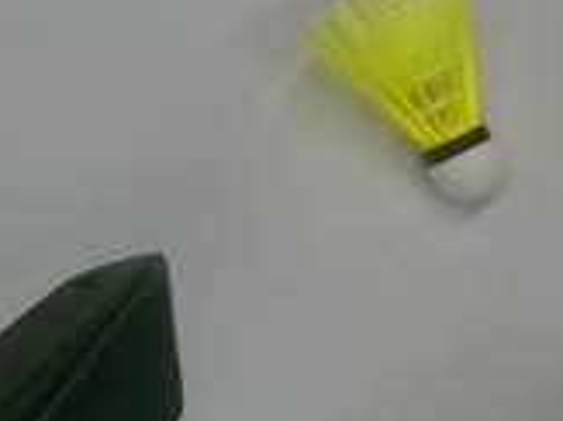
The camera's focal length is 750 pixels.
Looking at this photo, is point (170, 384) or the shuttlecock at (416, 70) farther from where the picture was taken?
shuttlecock at (416, 70)
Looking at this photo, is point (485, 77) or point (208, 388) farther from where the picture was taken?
point (485, 77)
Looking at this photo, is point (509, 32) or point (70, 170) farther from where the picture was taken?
point (509, 32)
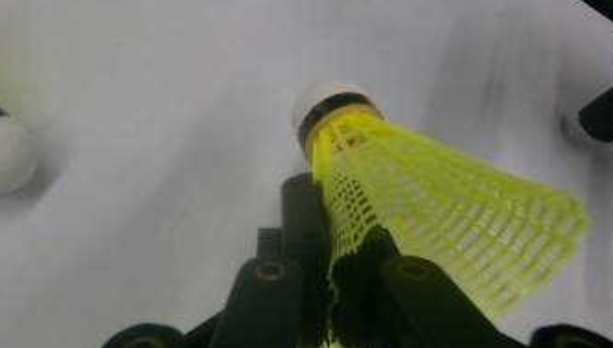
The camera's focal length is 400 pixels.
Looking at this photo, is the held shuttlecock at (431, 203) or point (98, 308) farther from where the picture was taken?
point (98, 308)
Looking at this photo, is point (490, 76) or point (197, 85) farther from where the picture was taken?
point (490, 76)
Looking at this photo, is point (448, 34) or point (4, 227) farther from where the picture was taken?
point (448, 34)
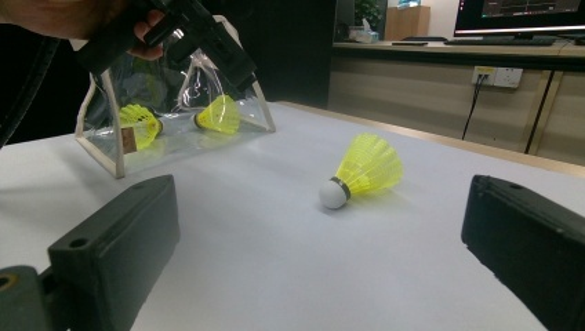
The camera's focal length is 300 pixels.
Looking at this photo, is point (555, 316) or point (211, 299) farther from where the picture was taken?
point (211, 299)
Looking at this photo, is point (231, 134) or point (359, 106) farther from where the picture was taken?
point (359, 106)
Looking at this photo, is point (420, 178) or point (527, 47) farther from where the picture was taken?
point (527, 47)
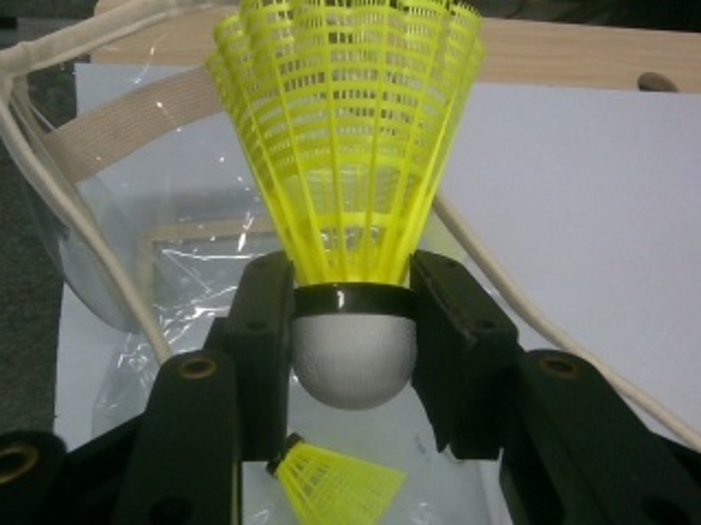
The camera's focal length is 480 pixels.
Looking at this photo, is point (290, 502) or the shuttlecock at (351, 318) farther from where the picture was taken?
point (290, 502)
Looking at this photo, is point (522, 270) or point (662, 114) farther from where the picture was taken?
point (662, 114)
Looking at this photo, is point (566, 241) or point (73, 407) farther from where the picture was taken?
point (566, 241)
